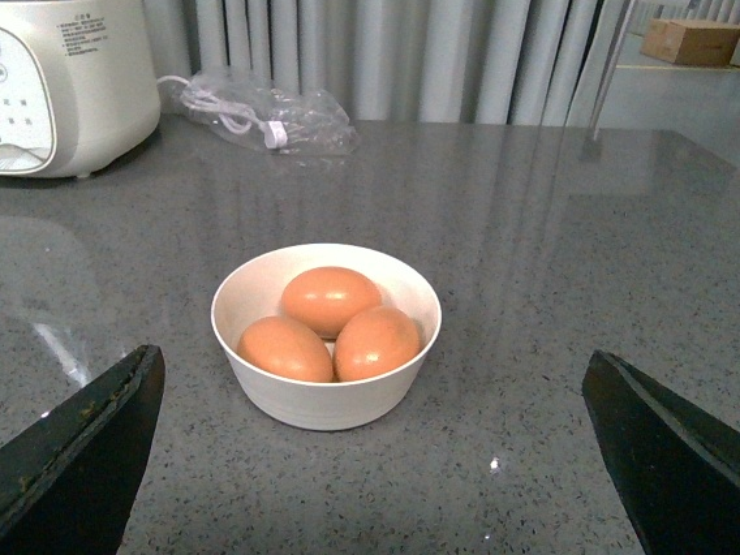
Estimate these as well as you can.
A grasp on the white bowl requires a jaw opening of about 11.0 centimetres.
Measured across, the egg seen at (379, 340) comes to 4.4 centimetres.
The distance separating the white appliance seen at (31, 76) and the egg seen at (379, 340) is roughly 37.4 centimetres.
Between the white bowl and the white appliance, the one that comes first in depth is the white bowl.
